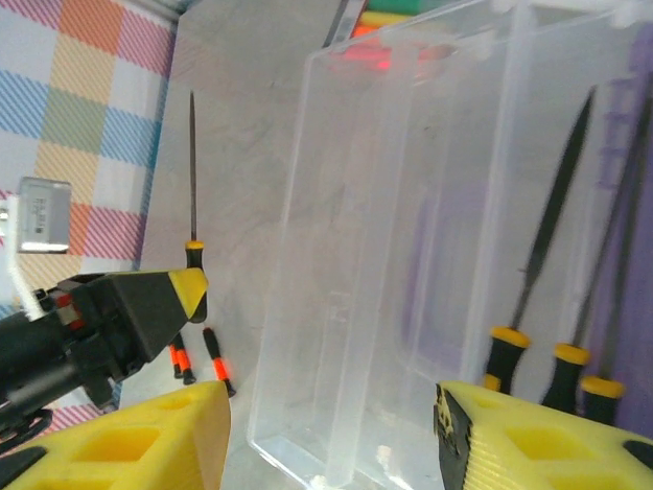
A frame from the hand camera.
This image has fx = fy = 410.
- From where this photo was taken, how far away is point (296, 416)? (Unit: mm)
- Roughly 390 millimeters.
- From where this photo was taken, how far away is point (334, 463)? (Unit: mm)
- Roughly 202 millimeters.
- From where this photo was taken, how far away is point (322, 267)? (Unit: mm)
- Roughly 392 millimeters.
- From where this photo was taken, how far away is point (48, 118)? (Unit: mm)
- Roughly 642 millimeters.
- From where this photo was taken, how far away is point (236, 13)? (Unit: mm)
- Roughly 573 millimeters.
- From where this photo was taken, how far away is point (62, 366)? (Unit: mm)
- Roughly 225 millimeters.
